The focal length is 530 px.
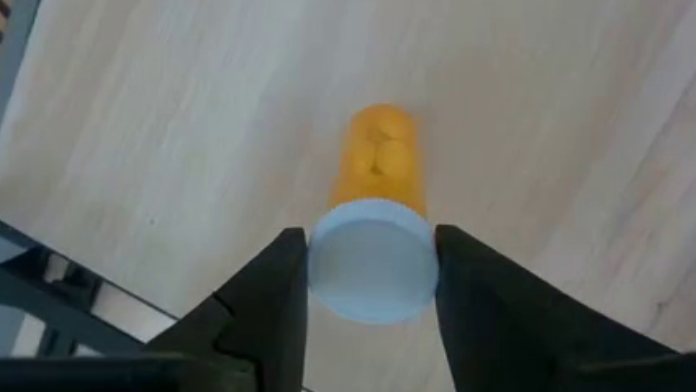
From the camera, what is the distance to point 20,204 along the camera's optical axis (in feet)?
0.650

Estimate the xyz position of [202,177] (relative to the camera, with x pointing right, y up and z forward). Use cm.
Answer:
(-5.2, 0.7, 18.7)

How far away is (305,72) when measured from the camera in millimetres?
174

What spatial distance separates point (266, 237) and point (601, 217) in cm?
21.9

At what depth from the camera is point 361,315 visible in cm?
10.2

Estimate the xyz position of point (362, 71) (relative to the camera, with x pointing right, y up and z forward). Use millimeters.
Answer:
(5, 41, 172)

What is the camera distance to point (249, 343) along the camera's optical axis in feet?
0.208

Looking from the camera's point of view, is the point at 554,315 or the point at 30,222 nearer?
the point at 554,315

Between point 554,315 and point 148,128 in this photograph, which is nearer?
point 554,315

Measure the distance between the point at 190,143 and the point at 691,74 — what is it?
0.272 m

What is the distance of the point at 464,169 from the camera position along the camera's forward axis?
0.175 metres

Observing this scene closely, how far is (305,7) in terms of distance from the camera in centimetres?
17.0

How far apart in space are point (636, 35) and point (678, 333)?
0.778ft

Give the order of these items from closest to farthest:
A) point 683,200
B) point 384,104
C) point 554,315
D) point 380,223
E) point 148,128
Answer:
point 554,315 → point 380,223 → point 384,104 → point 148,128 → point 683,200

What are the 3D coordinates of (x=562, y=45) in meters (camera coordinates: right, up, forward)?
(0.065, 0.046, 0.163)

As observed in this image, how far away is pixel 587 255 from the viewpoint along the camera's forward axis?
32.4 cm

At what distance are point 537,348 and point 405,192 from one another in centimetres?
5.2

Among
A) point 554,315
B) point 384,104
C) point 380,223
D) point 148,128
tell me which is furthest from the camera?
point 148,128

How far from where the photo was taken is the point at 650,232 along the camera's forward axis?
316 millimetres

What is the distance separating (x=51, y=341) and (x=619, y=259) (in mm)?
371

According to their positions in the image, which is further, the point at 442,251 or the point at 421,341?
the point at 421,341

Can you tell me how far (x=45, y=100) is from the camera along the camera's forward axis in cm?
18.8

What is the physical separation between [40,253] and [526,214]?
0.181m
